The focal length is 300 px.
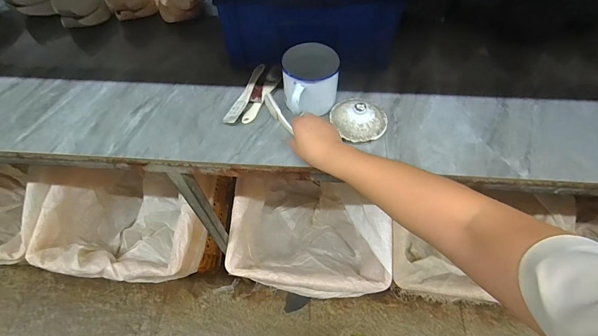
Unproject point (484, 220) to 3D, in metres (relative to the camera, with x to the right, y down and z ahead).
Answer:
(0.171, 0.049, 0.281)

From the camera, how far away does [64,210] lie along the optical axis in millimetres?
981

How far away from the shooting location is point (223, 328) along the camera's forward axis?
1.248 m

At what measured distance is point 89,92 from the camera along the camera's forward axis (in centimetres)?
62.7

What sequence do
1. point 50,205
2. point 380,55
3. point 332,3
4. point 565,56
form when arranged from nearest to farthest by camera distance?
point 332,3, point 380,55, point 565,56, point 50,205

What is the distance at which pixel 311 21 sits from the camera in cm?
55.4

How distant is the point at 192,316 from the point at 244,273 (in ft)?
1.965

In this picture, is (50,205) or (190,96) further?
(50,205)

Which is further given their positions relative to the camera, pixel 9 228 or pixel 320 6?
pixel 9 228

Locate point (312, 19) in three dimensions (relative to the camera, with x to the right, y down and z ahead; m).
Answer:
(0.024, -0.269, 0.551)

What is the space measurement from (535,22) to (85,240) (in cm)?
147.4

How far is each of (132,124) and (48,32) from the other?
19.35 inches

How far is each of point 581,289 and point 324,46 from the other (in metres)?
0.460

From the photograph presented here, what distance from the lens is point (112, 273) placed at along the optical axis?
2.849ft

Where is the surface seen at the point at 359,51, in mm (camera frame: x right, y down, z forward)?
(115, -221, 576)

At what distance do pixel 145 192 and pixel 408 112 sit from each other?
998mm

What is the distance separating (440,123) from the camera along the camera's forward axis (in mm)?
566

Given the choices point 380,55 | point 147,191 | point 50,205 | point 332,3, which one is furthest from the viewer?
point 147,191

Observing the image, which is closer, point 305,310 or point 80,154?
point 80,154

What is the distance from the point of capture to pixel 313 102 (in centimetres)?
53.9

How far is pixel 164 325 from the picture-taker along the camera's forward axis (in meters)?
1.250

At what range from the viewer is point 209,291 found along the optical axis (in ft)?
4.349

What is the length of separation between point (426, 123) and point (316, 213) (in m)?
0.753
